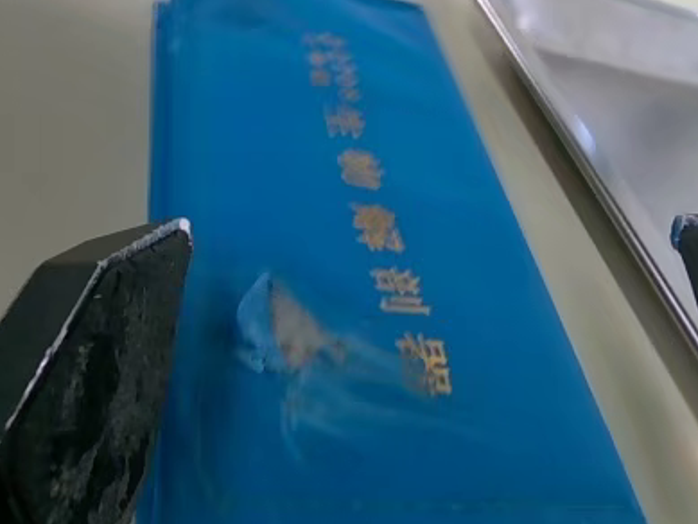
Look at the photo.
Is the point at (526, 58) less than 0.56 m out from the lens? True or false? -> true
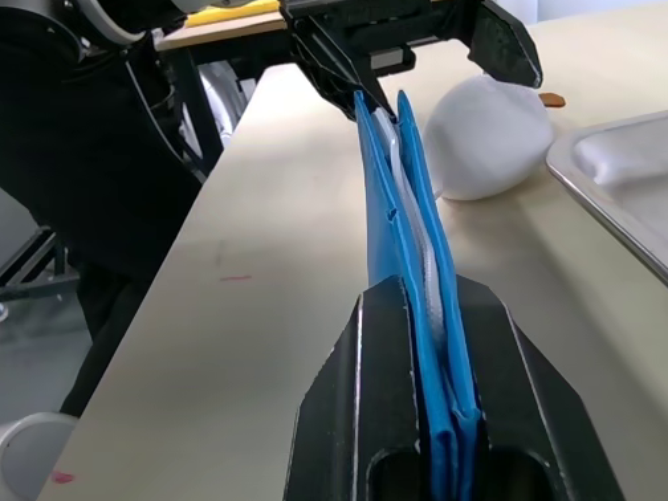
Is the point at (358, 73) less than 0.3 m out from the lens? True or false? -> true
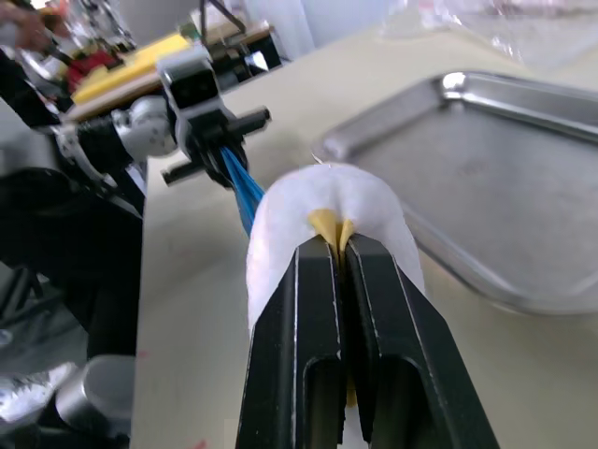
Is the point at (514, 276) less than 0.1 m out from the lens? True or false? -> false
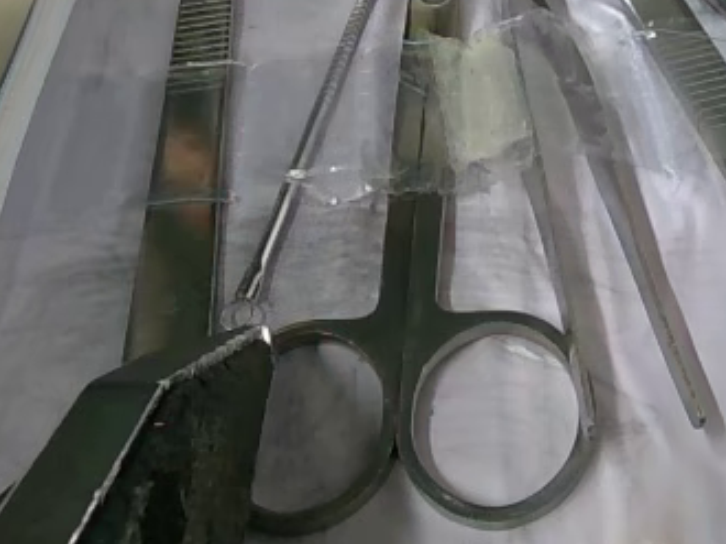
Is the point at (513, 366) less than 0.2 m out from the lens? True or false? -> true
